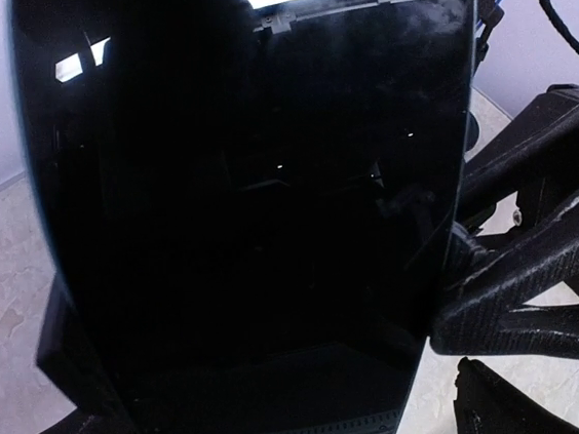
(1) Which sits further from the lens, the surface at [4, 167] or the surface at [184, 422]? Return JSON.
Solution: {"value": "surface at [4, 167]"}
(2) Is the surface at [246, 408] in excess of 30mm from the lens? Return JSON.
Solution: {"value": true}
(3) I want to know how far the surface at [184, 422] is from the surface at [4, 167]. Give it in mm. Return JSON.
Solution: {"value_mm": 521}
